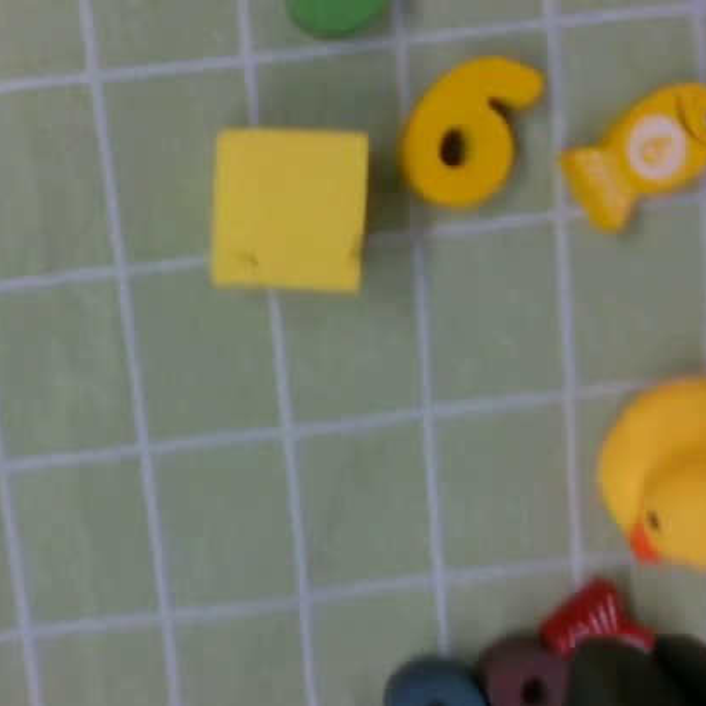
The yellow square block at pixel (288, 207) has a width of 0.038m.
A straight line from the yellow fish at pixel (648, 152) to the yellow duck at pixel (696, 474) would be 0.086m long.
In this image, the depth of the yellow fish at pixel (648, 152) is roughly 0.273m.
